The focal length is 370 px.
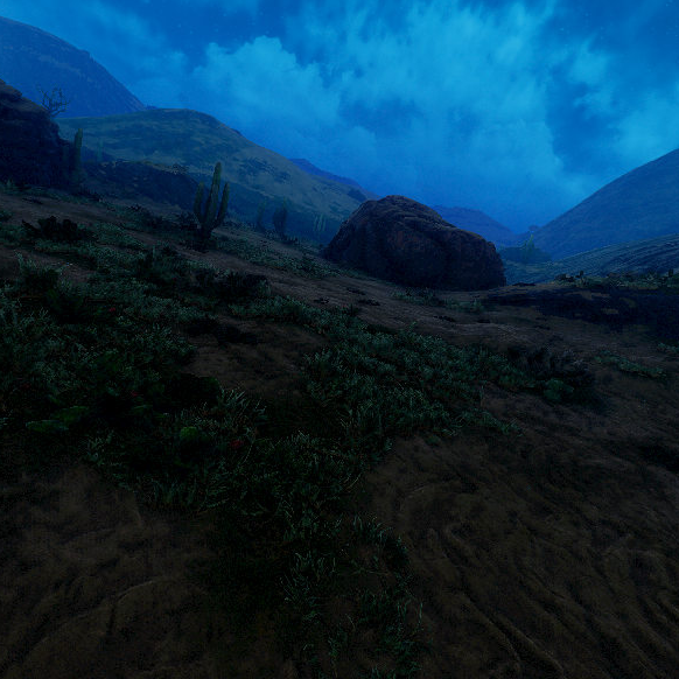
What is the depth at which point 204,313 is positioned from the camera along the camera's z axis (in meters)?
5.39

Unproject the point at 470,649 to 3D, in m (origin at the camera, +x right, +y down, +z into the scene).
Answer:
(0.61, 1.44, 1.78)

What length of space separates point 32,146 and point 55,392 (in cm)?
2427

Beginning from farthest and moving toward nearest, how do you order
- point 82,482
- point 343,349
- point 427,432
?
point 343,349
point 427,432
point 82,482

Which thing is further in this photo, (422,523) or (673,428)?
(673,428)

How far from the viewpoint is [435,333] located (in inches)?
348

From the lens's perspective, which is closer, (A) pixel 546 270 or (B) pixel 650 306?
(B) pixel 650 306

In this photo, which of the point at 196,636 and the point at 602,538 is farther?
the point at 602,538

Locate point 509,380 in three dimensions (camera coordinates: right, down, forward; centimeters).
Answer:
(277, 67, 620)

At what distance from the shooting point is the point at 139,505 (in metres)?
2.03

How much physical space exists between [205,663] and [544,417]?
514cm

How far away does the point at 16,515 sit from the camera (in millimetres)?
1779

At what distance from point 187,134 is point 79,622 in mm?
81607

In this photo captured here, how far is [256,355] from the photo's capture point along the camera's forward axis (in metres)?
4.62

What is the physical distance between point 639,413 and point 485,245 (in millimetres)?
13029

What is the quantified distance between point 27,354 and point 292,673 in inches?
127

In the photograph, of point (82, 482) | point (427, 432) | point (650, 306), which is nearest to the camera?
point (82, 482)

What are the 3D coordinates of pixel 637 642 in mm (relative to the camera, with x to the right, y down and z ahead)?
(1622, 1647, 2106)

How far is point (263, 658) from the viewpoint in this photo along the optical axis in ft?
4.90

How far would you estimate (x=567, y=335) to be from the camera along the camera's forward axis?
10.9 metres

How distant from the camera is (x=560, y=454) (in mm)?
4188

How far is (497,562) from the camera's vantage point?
7.81 feet

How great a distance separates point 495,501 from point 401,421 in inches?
40.5
